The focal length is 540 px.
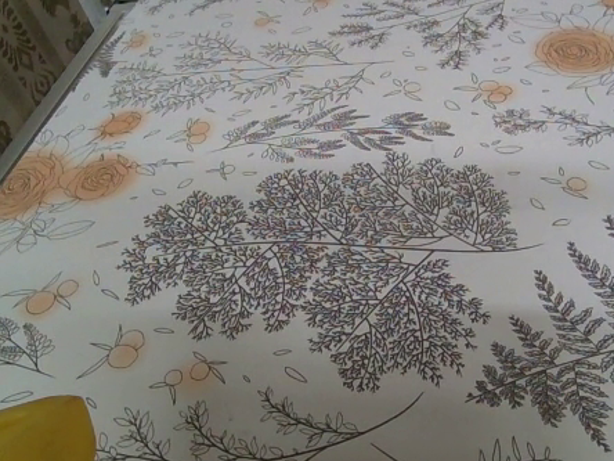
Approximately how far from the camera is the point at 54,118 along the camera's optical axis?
0.30 m

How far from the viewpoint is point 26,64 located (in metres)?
0.39

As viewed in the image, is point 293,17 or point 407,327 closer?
point 407,327

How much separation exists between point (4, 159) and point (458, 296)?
31.1 cm

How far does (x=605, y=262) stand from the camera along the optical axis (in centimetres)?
18.2

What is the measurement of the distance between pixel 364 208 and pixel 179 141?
0.11 m

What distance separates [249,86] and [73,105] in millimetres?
100

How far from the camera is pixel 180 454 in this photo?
170 millimetres

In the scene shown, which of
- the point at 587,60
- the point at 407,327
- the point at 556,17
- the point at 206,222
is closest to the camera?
the point at 407,327

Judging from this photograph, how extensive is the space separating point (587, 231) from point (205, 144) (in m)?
0.17

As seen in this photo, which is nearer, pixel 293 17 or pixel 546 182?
pixel 546 182

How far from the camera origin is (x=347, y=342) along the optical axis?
0.18 m

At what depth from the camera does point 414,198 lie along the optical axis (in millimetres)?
217

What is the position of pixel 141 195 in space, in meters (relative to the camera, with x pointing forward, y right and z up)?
(0.249, -0.074, 0.016)

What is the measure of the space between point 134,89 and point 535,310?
0.24 metres

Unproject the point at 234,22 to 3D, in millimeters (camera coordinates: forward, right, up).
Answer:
(335, -45, 129)

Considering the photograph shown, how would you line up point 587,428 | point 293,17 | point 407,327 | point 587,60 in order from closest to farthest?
point 587,428, point 407,327, point 587,60, point 293,17

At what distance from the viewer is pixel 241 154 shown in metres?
0.26

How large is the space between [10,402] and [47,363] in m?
0.02

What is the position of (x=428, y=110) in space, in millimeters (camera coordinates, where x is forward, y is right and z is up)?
(250, 57, 57)

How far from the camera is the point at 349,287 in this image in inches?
7.76

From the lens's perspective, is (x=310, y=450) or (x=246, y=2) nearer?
(x=310, y=450)

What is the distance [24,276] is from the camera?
23.1 cm
